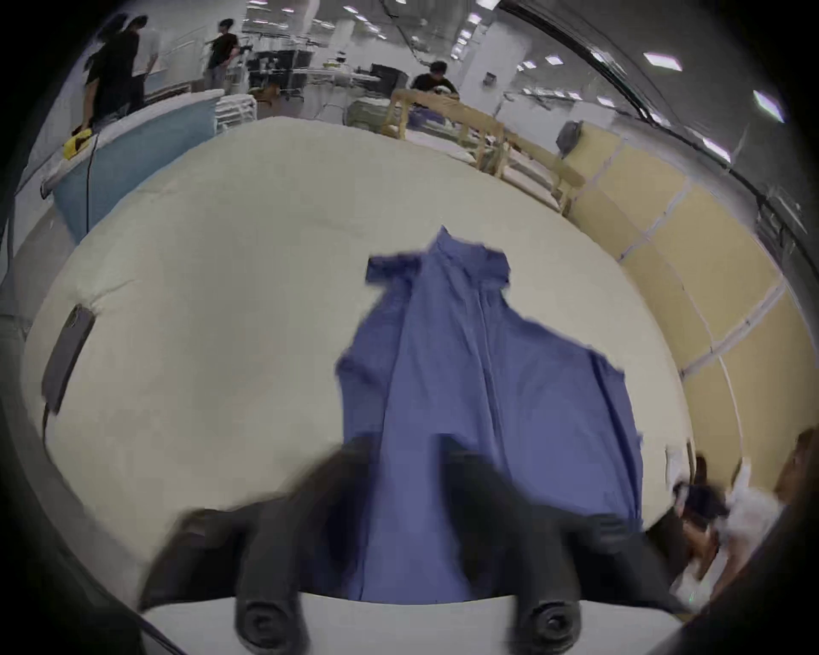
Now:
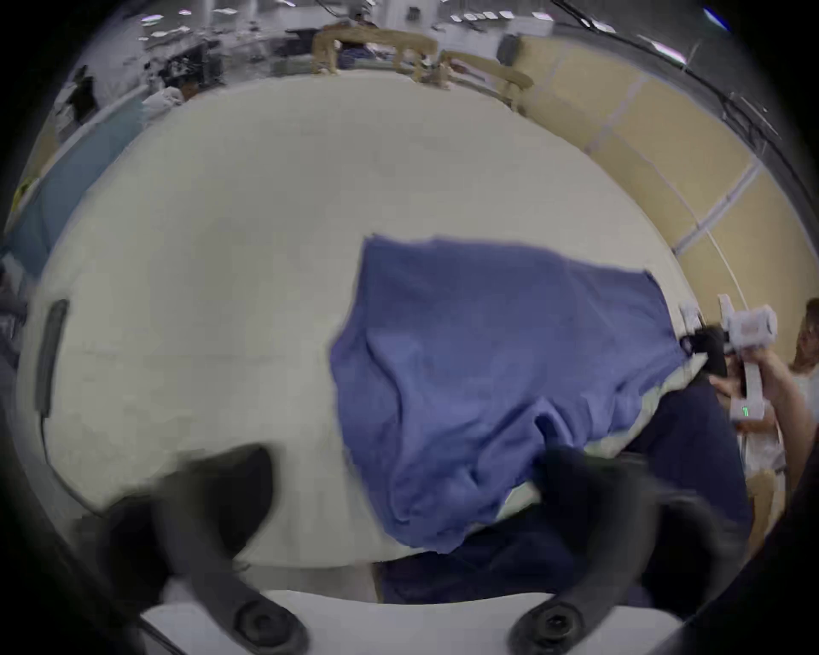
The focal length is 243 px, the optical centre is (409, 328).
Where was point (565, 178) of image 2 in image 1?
[596, 317]
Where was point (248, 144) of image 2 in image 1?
[304, 259]
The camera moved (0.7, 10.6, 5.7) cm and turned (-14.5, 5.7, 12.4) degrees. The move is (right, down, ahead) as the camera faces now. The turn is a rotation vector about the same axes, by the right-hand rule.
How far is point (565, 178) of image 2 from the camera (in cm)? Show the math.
In image 1: (596, 317)
Lens distortion: too large to triangulate
Estimated depth ≈ 39.9 cm
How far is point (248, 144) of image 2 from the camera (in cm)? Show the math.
In image 1: (304, 259)
Lens distortion: too large to triangulate
Estimated depth ≈ 20.6 cm
